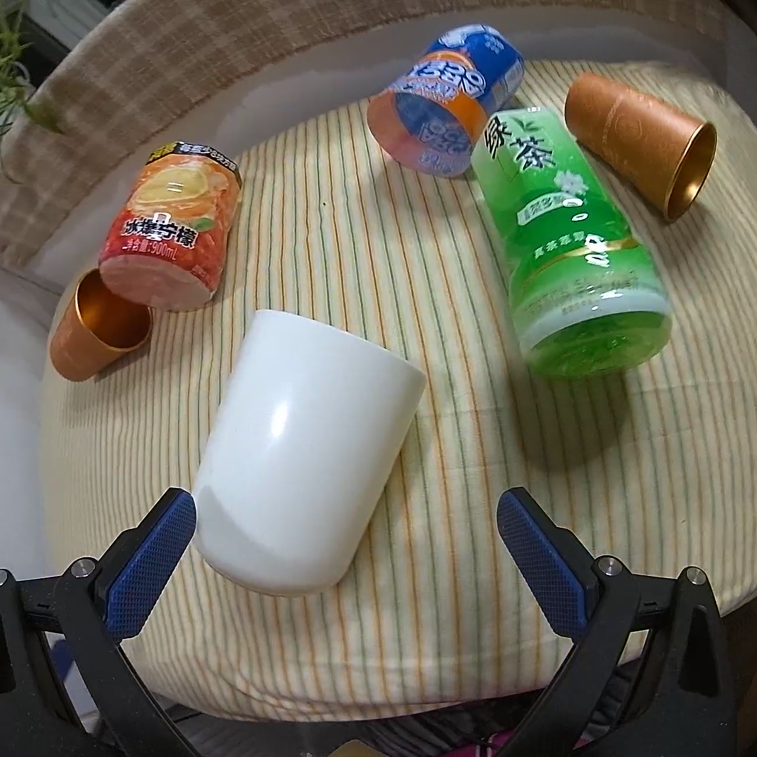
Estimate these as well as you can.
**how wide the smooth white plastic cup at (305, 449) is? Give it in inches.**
about 2.5 inches

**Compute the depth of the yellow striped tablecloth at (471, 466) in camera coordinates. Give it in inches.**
about 5.8 inches

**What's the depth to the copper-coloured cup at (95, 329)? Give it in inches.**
about 8.2 inches

